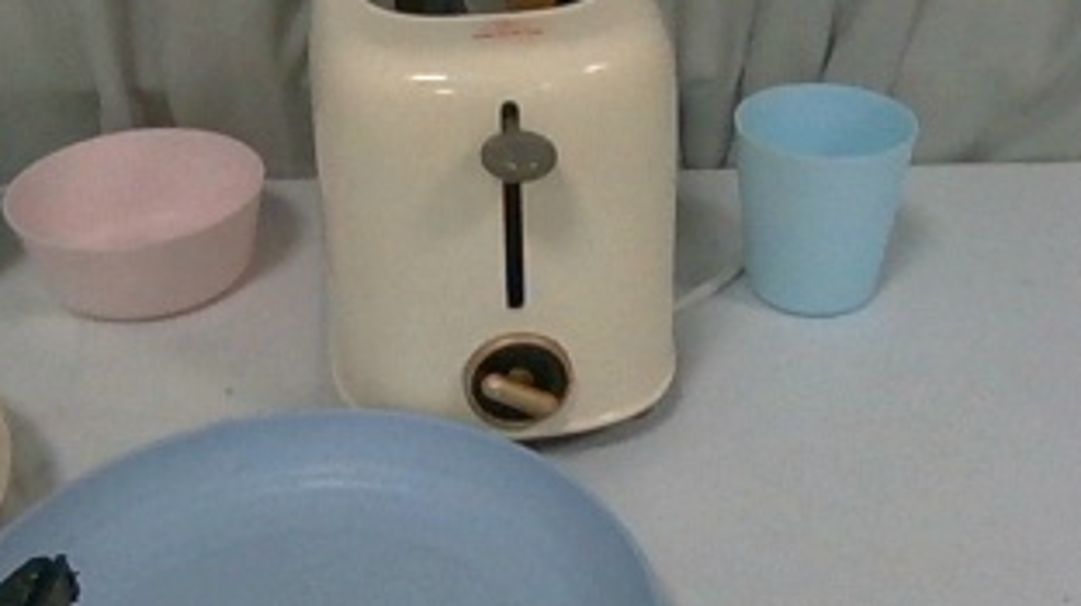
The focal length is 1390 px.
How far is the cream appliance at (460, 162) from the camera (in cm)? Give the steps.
Physical size ≈ 12.2 cm
Edge pixels: (320, 162), (673, 162)
Size in pixels = 673 - 320 = 353 px
Depth = focal length * physical size / size in pixels = 1390 * 12.2 / 353 = 48.0 cm
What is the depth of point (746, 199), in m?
0.594
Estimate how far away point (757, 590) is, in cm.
45.9
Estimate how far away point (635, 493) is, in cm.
50.3
